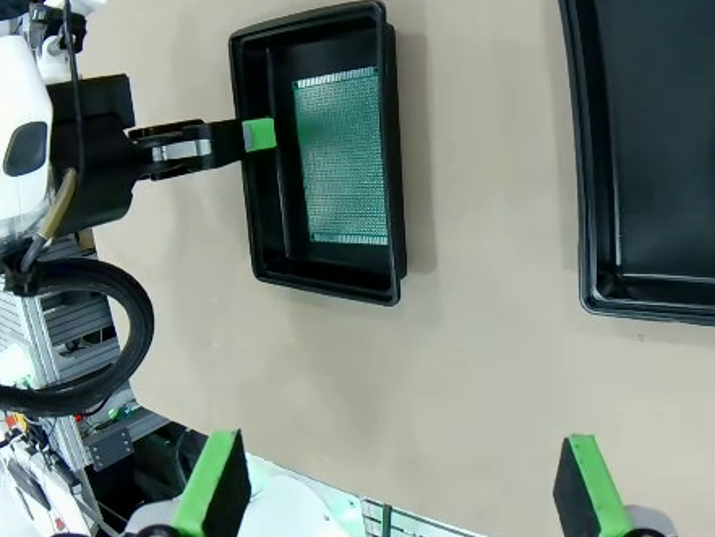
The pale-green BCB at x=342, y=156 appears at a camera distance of 399 millimetres.
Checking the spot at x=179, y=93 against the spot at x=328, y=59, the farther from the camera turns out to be the spot at x=179, y=93.
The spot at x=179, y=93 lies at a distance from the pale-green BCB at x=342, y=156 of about 201 millimetres.
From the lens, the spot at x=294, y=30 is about 366 millimetres away.
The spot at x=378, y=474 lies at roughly 468 millimetres from the camera.
